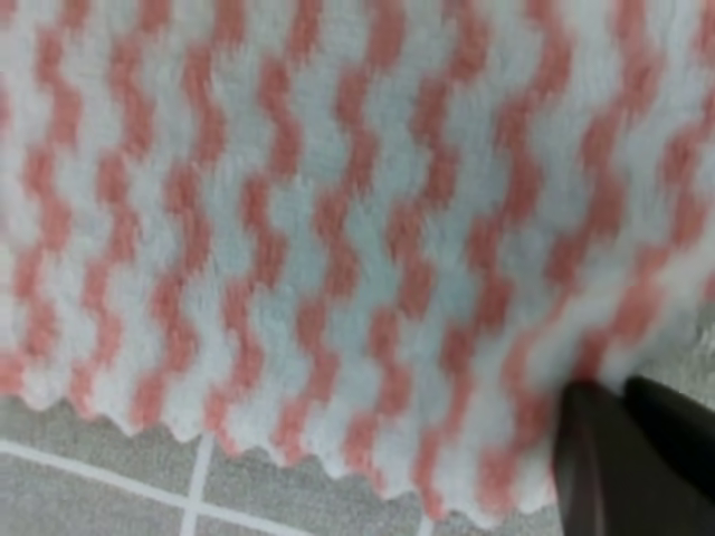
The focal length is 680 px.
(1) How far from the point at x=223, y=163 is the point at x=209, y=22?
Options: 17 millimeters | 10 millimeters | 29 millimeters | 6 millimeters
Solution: 29 millimeters
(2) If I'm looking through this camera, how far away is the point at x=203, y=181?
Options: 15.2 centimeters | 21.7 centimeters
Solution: 15.2 centimeters
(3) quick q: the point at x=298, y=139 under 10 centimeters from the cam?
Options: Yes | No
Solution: No
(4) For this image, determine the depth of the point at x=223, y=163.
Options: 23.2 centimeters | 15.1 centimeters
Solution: 15.1 centimeters
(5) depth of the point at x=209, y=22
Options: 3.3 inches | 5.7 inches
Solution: 5.7 inches
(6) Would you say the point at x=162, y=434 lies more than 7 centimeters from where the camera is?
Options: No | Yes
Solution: Yes
